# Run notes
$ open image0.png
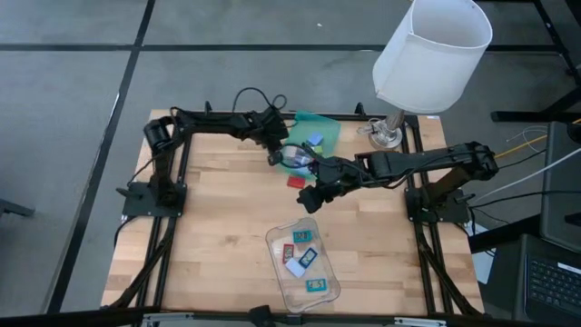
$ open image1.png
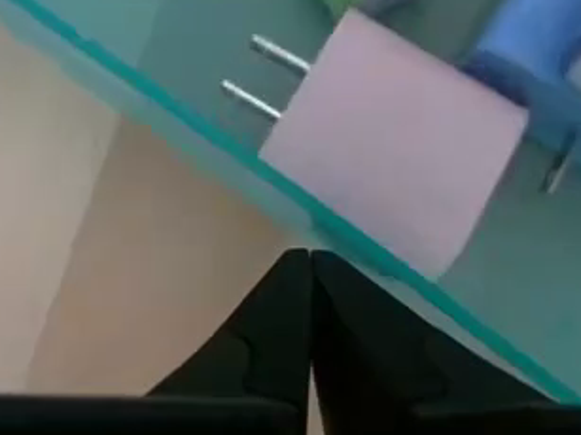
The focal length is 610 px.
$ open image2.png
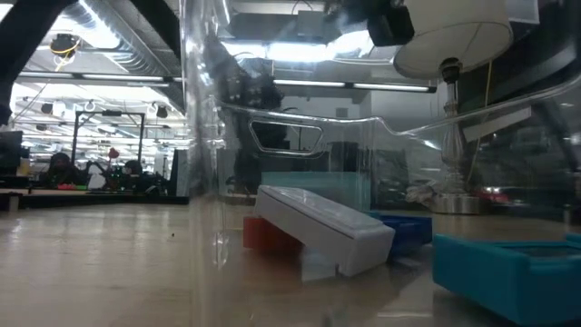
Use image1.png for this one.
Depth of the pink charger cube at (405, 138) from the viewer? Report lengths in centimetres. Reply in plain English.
Looking through the camera, the pink charger cube at (405, 138) is about 11.4cm away.
